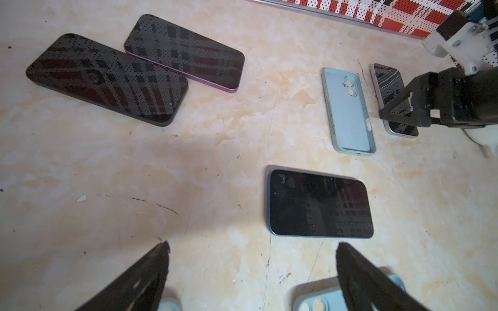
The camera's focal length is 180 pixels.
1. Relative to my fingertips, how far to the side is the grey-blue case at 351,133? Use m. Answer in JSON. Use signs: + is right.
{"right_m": 0.162}
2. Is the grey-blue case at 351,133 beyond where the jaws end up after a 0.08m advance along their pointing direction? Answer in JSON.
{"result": true}
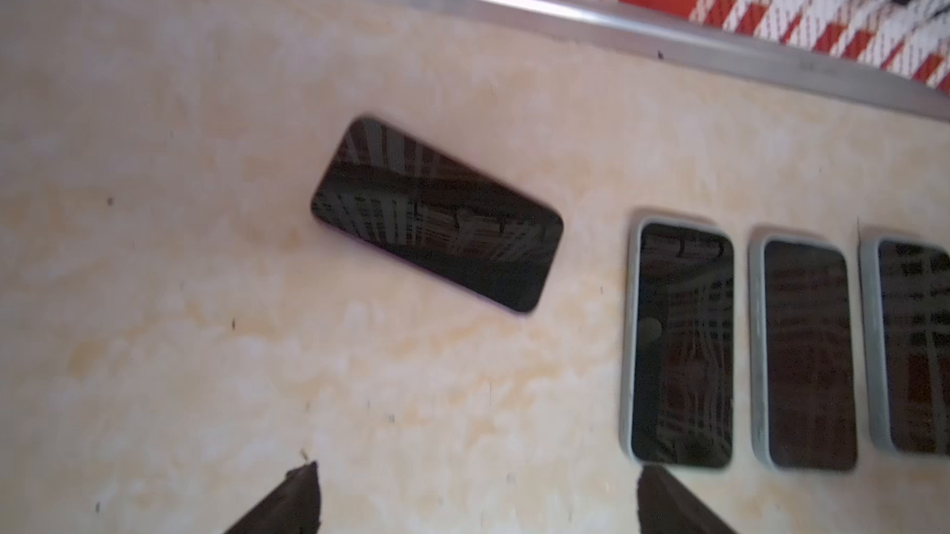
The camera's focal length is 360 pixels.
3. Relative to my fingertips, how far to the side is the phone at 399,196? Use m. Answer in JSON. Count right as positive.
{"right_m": -0.046}
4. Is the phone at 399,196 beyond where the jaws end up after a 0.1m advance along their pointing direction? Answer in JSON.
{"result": true}
